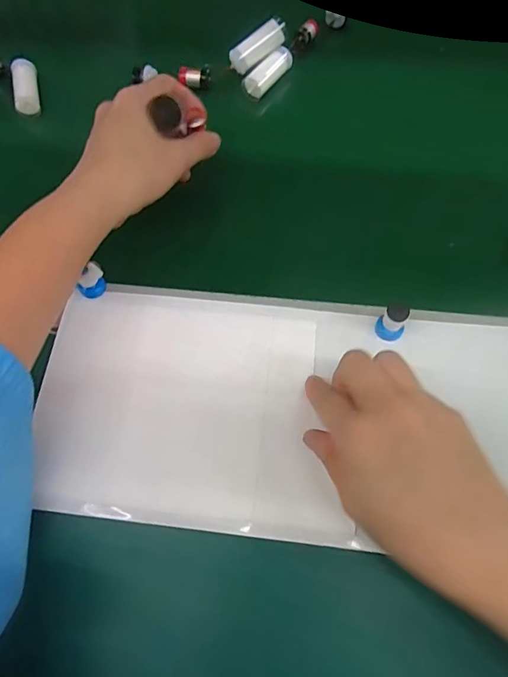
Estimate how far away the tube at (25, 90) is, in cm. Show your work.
Endpoints: (22, 57), (28, 116)
Real span ≈ 5.3 cm
Span in the image = √((28 − 22)² + (116 − 57)²) = 59 px
Focal length ≈ 460 px
Distance from the camera = focal length × real span / span in the image = 460 × 5.3 / 59 = 41.3 cm
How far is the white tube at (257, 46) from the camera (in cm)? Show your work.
Endpoints: (230, 67), (285, 24)
Real span ≈ 6.2 cm
Span in the image = √((285 − 230)² + (67 − 24)²) = 70 px
Distance from the camera = focal length × real span / span in the image = 460 × 6.2 / 70 = 40.7 cm
